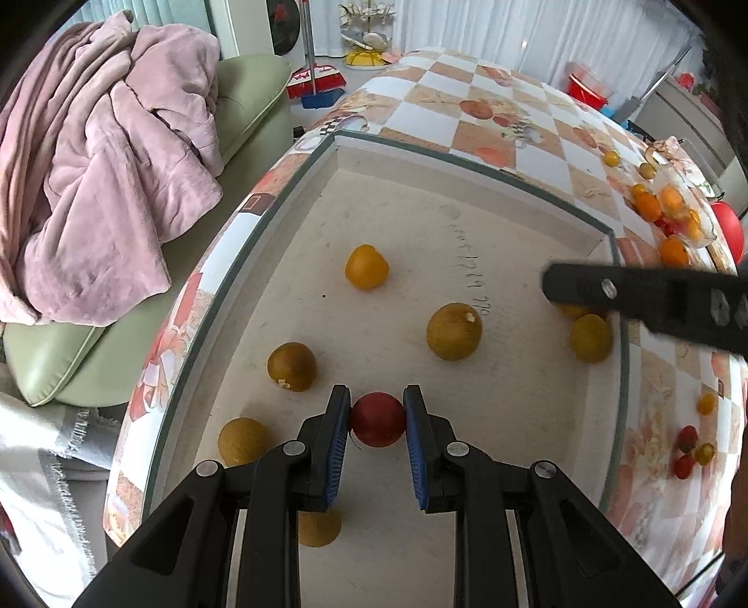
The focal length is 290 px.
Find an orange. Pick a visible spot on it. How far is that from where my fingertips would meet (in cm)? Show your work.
Where the fingertips would meet: pixel (376, 394), depth ≈ 13.1 cm
Orange: pixel (367, 269), depth ≈ 14.2 cm
Forward = object depth - fingertip depth = 14.2 - 13.1 = 1.1 cm
Right of the fingertips ≈ -0.4 cm
Down from the fingertips ≈ -6.0 cm
Straight-line distance = √(forward² + right² + down²) = √(1.1² + (-0.4)² + (-6.0)²) = 6.1 cm
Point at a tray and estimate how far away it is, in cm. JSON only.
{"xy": [461, 231], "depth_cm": 17.4}
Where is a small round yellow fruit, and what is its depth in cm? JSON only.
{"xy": [590, 338], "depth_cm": 13.0}
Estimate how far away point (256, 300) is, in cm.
15.0
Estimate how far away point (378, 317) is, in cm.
15.0
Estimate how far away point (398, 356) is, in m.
0.14
